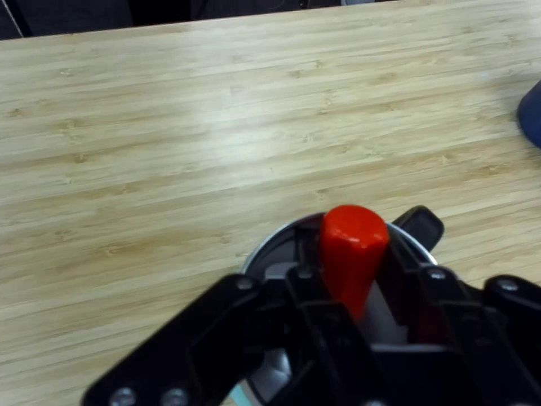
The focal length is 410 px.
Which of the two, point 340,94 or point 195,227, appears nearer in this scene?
point 195,227

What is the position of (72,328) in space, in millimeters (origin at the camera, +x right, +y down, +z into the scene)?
(-110, 70, 231)

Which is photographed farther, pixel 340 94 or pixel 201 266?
pixel 340 94

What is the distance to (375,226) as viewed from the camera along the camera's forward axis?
155mm

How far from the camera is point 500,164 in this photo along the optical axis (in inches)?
12.06

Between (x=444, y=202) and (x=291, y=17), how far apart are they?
0.182 m

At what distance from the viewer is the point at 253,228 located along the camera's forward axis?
263mm

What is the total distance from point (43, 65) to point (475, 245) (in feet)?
1.040

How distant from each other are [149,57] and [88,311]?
175 millimetres

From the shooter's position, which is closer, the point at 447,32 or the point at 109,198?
the point at 109,198

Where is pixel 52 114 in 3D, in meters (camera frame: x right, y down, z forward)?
(-0.141, -0.057, 0.270)

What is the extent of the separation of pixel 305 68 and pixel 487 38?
0.165 meters

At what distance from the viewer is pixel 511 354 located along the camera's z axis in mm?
86

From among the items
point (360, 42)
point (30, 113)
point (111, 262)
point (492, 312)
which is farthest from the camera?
point (360, 42)

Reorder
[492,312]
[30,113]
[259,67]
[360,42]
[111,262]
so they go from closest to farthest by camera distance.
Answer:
1. [492,312]
2. [111,262]
3. [30,113]
4. [259,67]
5. [360,42]

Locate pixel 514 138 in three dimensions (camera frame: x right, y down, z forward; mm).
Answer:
(187, -49, 316)

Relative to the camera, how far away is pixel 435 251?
27.6cm

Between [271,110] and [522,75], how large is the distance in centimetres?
21.5

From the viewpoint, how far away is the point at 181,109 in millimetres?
284

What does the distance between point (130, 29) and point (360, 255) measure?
0.245 m

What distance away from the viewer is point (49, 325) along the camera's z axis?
23.0cm

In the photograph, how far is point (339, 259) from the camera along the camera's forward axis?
0.154 m

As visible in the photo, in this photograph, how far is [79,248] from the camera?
0.245m
